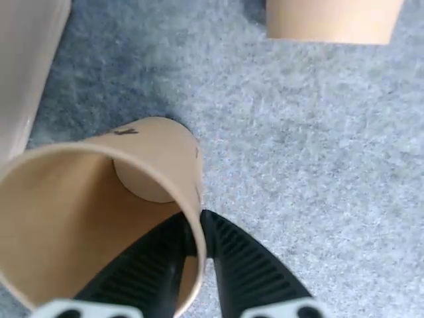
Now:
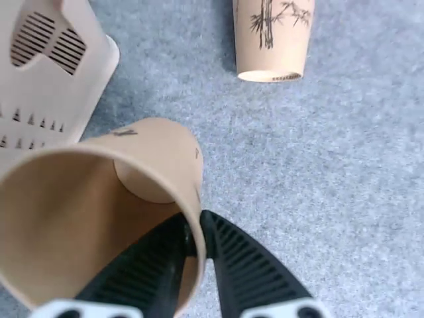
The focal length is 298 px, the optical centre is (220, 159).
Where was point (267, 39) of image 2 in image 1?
out of view
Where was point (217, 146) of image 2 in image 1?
[231, 145]
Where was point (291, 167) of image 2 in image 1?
[340, 176]
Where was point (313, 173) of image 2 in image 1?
[372, 185]
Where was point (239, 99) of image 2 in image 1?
[268, 70]
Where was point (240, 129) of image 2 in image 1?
[267, 119]
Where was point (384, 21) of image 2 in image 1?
out of view
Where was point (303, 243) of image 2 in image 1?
[343, 272]
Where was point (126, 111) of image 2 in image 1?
[91, 92]
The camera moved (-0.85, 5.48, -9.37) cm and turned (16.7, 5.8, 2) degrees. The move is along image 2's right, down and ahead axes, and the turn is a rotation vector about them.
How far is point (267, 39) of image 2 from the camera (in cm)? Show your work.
Same point in image 1: out of view, so can't triangulate
Estimated depth ~ 21.9 cm
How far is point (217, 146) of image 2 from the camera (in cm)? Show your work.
Same point in image 1: (231, 145)
Lens distortion: small
With the camera's turn undone = (231, 145) rotated by (-16.7, -5.8, -2) degrees = (202, 234)
Shift in y = 234 - 146 = 88 px
Pixels from centre = 234 - 159 = 75 px
Depth = (focal length * move down - pixels from centre * move ahead) / shift = (298 * 5.48 - 75 * (-9.37)) / 88 = (1633.04 - (-702.75)) / 88 = 2335.79 / 88 = 26.5 cm
